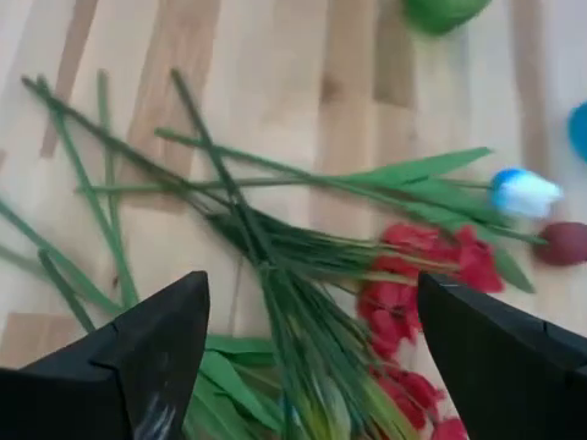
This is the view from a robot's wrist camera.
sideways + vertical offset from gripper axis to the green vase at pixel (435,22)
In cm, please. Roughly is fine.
Right: 12 centimetres, then up: 10 centimetres
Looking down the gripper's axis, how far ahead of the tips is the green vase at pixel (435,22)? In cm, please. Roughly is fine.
27 centimetres
